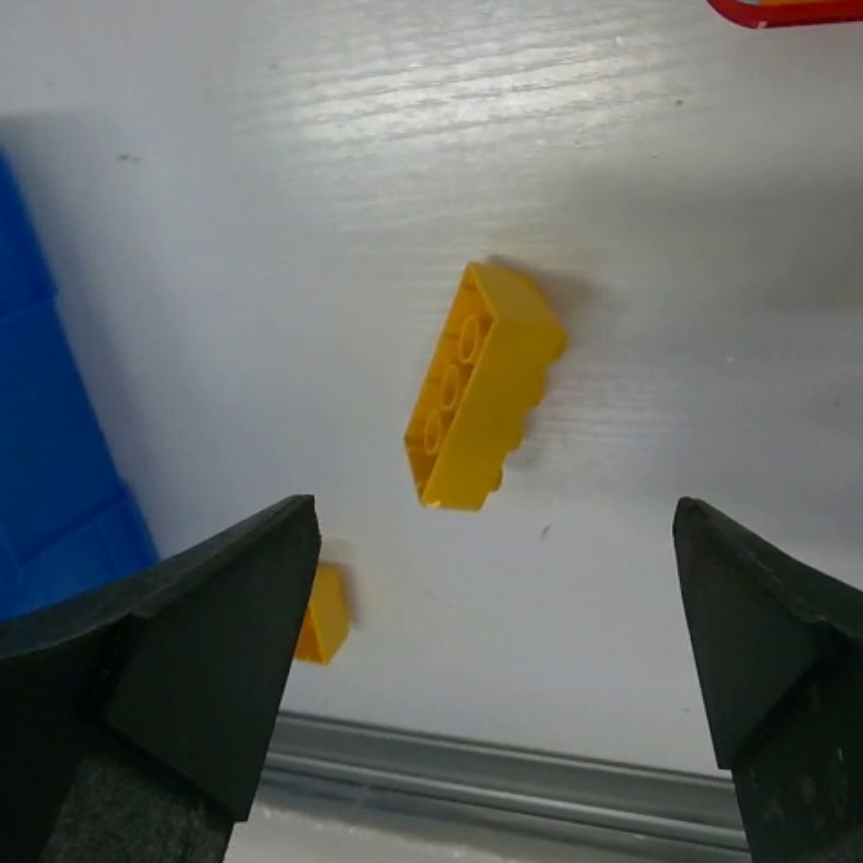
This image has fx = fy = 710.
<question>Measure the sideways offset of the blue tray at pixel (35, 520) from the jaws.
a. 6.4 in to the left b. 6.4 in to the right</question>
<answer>a</answer>
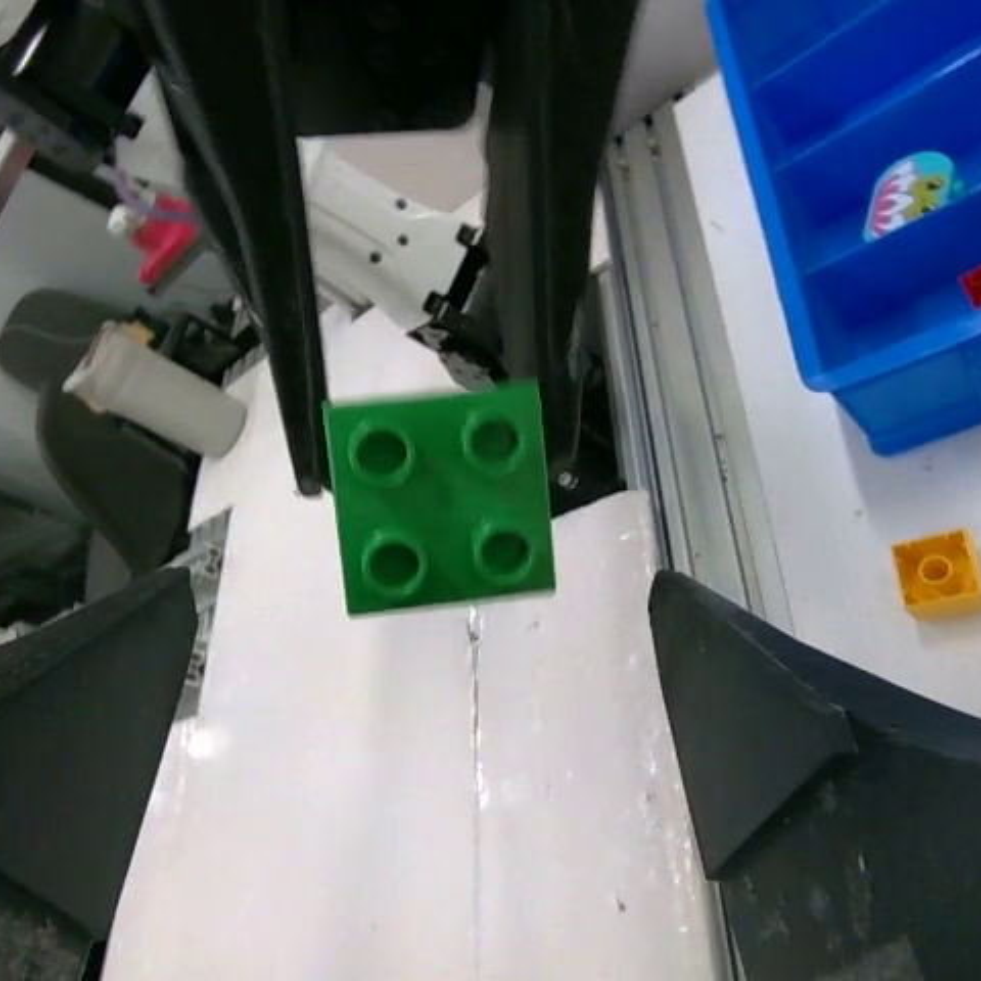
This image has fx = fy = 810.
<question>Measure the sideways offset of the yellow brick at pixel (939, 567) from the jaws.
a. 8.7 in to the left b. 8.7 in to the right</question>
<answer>b</answer>
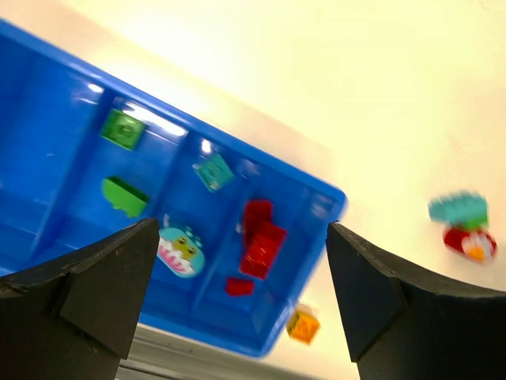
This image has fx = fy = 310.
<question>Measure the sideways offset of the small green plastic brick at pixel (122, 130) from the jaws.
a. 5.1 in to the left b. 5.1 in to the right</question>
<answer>a</answer>
